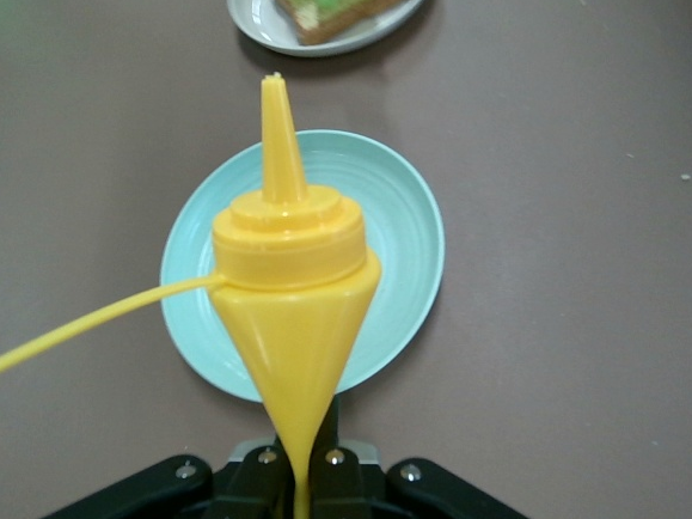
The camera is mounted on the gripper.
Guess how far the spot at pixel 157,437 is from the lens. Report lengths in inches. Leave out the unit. 12
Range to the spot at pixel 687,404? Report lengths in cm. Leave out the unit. 25
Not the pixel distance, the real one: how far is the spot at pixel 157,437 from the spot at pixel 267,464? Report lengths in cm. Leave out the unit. 23
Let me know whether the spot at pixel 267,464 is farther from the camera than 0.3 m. No.
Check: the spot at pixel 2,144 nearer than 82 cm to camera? Yes.
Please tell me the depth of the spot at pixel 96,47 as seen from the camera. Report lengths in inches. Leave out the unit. 19
